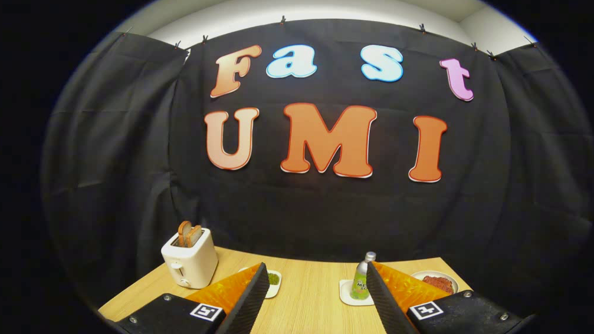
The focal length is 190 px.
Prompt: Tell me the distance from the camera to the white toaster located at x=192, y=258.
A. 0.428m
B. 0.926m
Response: A

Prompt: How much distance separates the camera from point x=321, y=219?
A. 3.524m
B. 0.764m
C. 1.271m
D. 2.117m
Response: B

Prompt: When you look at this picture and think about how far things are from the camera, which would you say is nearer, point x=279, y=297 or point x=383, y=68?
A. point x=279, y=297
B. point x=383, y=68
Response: A

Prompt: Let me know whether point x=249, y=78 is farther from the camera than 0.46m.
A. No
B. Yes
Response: B

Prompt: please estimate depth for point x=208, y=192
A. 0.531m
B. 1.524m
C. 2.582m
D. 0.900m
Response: D

